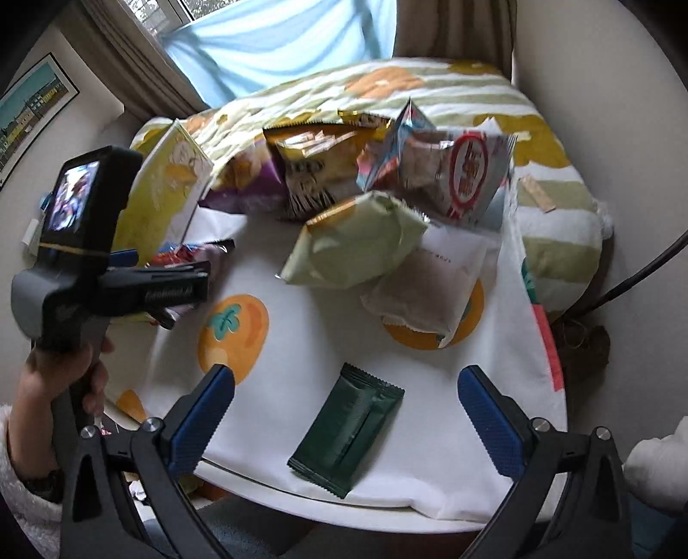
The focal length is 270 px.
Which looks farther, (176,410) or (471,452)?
(471,452)

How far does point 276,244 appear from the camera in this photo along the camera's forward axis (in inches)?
10.84

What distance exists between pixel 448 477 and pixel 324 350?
0.14 meters

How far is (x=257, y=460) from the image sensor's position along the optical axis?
18.5 cm

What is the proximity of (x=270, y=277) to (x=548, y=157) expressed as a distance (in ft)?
2.01

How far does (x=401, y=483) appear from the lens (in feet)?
0.49

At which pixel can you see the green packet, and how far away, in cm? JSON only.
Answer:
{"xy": [348, 431], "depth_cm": 17.5}

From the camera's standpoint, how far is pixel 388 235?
0.569ft

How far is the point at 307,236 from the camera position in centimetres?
17.5

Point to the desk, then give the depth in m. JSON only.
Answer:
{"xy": [429, 508], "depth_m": 0.128}

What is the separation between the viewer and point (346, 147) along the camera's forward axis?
0.20m

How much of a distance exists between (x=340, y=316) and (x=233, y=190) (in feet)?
0.58

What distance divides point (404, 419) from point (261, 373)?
13.0cm

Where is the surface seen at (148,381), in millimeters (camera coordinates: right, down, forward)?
(-248, 113, 255)

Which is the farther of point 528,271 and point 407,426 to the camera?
point 407,426

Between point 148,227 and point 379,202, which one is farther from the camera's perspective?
point 148,227

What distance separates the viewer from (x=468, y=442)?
149 millimetres

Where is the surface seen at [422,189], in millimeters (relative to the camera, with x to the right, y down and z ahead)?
(66, -86, 202)

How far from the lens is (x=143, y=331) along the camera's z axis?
0.943 ft
